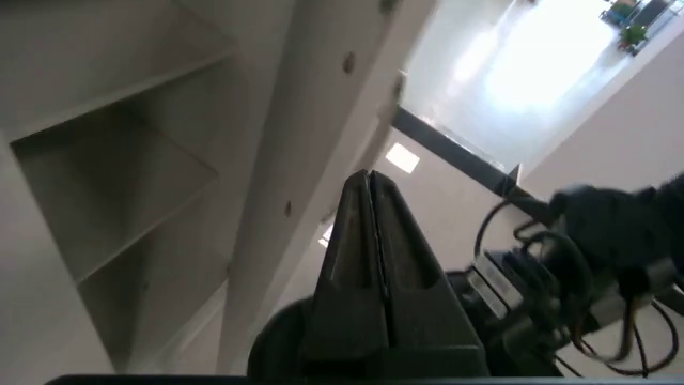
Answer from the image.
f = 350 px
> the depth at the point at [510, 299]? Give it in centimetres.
Roughly 26.4 centimeters.
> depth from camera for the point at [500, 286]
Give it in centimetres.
Roughly 27.2 centimeters.
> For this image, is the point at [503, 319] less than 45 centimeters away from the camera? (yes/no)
Yes.
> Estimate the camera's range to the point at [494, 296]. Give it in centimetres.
Roughly 27.3 centimeters.
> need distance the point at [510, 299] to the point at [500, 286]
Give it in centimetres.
Roughly 1.2 centimeters.
